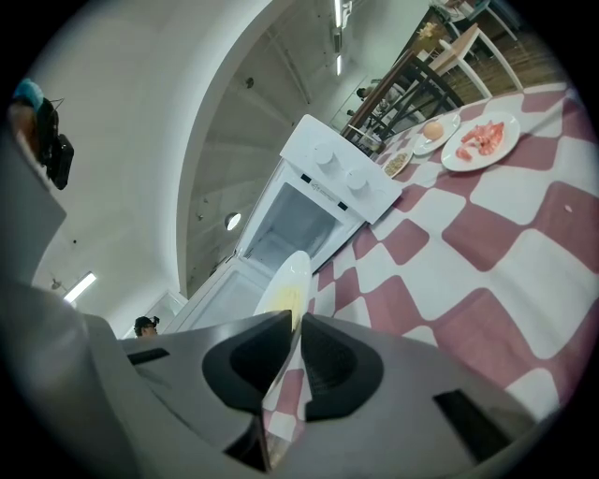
Looking through the camera, pixel <188, 215> is about 1.51 meters away.
Pixel <415, 224> appears at a camera distance of 0.19 meters.
Relative to the camera, pixel <286, 250> sits at a depth of 0.64 meters.
In this photo, of pixel <327, 170> and pixel <341, 227>, the one closer to the camera is pixel <327, 170>.
